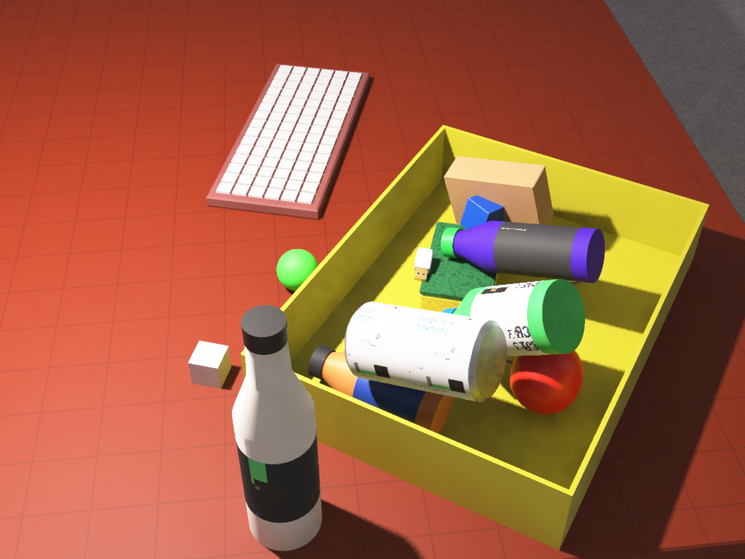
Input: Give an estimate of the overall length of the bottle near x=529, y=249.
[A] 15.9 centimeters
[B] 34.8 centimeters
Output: [A] 15.9 centimeters
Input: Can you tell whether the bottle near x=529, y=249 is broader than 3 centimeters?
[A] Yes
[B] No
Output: [A] Yes
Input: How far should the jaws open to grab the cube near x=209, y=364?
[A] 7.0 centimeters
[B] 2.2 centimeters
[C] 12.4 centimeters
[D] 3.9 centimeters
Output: [D] 3.9 centimeters
